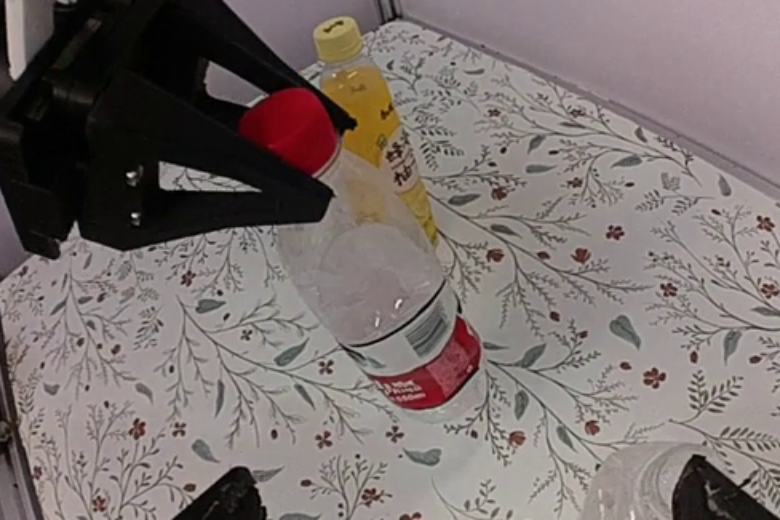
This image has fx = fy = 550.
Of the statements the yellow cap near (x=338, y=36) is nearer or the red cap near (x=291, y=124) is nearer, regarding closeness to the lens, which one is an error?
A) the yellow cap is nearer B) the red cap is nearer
A)
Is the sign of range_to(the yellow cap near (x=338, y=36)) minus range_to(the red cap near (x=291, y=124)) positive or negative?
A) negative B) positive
B)
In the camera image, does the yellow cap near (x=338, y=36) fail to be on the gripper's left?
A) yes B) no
B)
